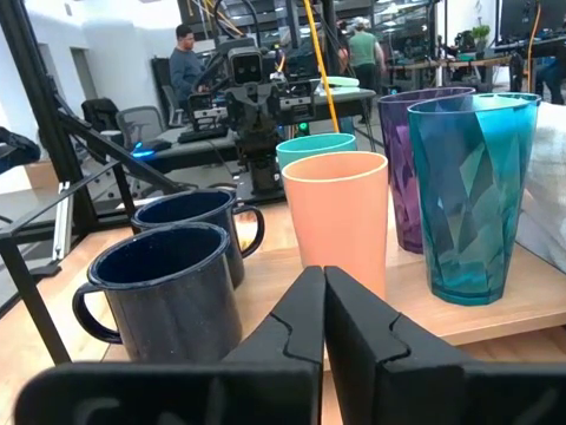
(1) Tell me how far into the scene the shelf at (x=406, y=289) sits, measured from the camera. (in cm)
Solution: 34.5
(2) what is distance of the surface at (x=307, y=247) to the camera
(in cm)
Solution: 27.4
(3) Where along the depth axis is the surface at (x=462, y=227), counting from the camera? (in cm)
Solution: 28.9
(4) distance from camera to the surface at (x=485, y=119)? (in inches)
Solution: 9.7
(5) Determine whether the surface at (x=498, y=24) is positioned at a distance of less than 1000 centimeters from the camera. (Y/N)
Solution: Y
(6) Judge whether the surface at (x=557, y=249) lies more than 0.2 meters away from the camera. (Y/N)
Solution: Y
